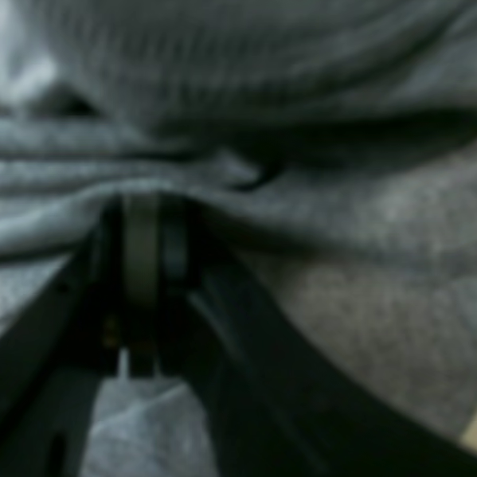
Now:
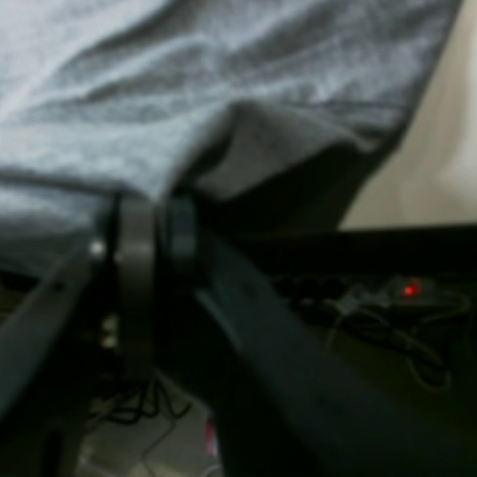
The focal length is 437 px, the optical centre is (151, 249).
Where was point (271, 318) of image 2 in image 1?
on the gripper
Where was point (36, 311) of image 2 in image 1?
on the gripper
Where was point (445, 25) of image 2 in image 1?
out of view
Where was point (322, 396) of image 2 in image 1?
on the gripper
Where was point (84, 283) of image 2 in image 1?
on the gripper
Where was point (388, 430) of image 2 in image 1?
on the gripper
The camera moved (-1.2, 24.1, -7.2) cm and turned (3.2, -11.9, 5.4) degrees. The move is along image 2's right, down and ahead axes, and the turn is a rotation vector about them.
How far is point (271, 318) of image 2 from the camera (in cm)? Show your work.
In image 1: it moves with the camera, so can't triangulate
Depth ≈ 7.5 cm
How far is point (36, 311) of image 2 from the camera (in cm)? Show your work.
In image 1: it moves with the camera, so can't triangulate
Depth ≈ 7.7 cm
